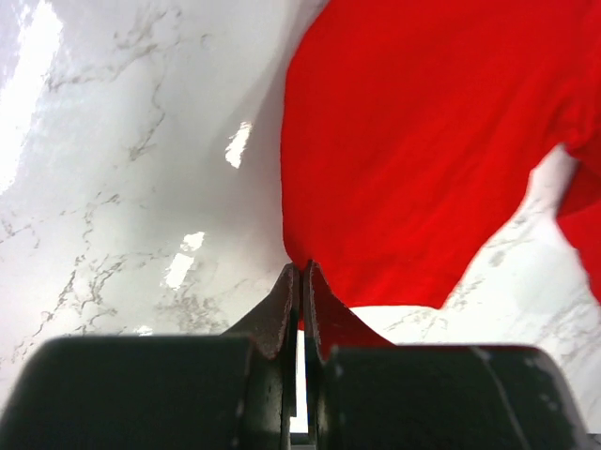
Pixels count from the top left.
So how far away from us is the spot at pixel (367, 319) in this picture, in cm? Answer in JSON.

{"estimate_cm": 22.6}

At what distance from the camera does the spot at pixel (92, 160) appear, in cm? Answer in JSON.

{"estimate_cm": 12.8}

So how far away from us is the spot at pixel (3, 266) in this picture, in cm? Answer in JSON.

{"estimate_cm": 13.1}

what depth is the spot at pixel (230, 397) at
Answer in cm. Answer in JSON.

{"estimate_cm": 3.1}

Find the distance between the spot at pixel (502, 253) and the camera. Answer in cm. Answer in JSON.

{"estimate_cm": 25.4}

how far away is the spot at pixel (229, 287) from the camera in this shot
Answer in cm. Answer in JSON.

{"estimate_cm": 17.4}

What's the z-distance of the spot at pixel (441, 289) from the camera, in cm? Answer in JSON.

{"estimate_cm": 23.7}

